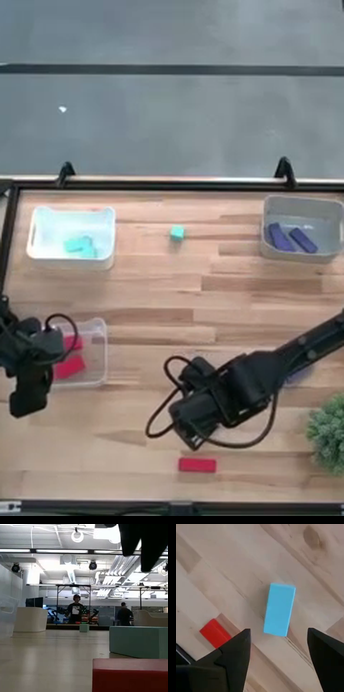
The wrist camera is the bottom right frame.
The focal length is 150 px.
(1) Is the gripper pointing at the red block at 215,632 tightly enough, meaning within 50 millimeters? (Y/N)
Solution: N
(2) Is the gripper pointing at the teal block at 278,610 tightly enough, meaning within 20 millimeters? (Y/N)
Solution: Y
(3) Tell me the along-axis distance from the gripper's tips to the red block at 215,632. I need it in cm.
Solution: roughly 9.2 centimeters
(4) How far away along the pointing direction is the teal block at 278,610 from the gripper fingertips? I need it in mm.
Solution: roughly 71 millimeters
